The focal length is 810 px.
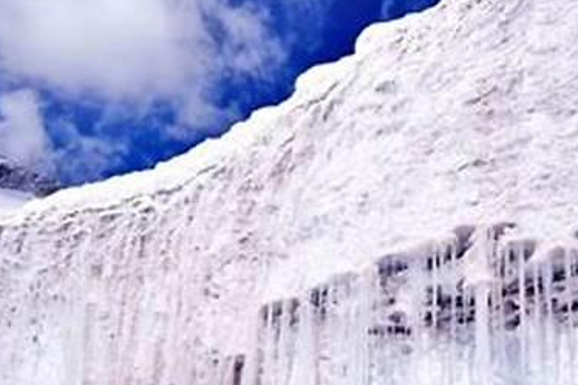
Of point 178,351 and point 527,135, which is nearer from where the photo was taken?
point 527,135

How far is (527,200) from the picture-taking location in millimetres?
11946

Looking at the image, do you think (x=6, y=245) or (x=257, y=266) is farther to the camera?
(x=6, y=245)

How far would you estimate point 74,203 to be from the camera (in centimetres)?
2299

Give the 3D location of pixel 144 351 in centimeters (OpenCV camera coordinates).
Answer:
(-325, 362, 1871)

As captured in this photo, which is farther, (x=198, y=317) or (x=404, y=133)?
(x=198, y=317)

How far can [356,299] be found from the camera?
556 inches

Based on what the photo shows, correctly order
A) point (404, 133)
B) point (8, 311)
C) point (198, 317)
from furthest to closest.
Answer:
1. point (8, 311)
2. point (198, 317)
3. point (404, 133)

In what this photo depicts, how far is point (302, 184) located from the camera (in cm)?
1676

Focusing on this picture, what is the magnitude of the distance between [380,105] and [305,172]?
2323 mm

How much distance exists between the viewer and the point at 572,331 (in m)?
10.8

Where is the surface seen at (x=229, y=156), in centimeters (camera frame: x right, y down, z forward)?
(-138, -83, 1932)

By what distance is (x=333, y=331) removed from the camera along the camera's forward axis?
566 inches

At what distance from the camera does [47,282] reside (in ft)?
72.3

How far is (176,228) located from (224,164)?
1.93m

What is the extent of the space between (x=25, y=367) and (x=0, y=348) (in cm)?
121

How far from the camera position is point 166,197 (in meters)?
20.6

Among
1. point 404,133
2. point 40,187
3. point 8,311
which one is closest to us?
point 404,133

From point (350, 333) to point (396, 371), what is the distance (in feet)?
4.08

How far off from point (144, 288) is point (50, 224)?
4.79m

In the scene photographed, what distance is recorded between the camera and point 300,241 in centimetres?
1601

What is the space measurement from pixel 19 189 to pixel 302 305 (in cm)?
4709

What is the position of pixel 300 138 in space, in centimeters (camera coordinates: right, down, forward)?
(26, -116, 1744)
